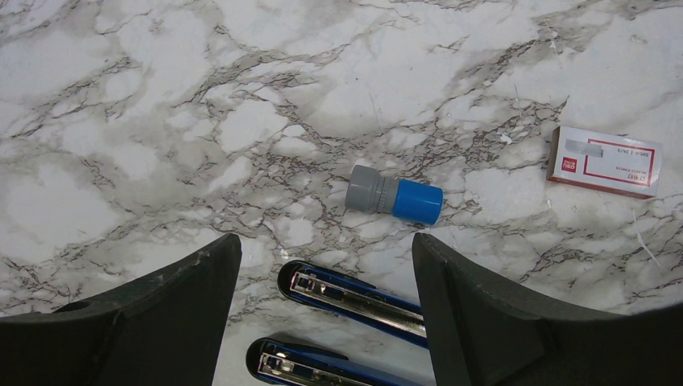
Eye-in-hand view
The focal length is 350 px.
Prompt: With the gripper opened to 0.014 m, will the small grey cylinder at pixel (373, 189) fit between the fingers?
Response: No

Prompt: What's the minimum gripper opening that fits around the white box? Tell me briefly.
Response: Around 0.040 m, I'd say.

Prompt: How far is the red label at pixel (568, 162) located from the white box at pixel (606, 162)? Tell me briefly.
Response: ~0.025 m

